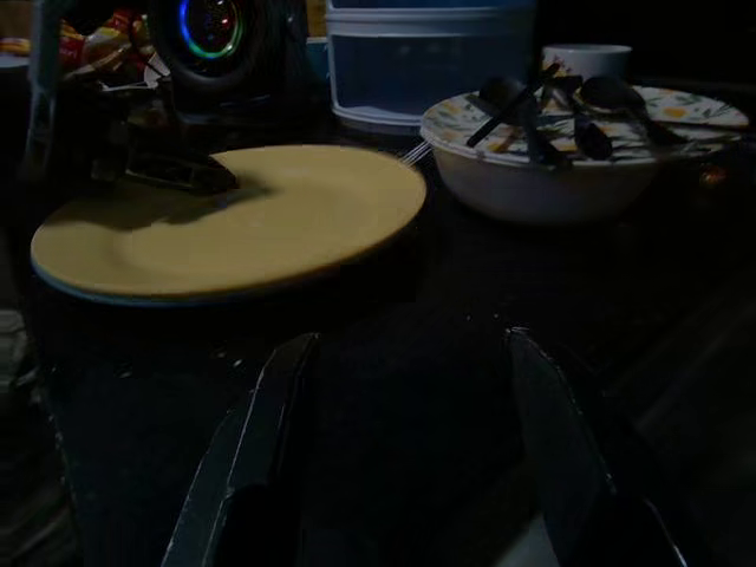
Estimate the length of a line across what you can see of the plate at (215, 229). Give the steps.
Physical size: about 20.0 cm
Opposite edges: (31, 265), (426, 188)
Apparent size = sqrt((426 - 31)^2 + (265 - 188)^2) = 402 px
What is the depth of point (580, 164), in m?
0.23
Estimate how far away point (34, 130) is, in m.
0.25
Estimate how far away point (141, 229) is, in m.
0.27
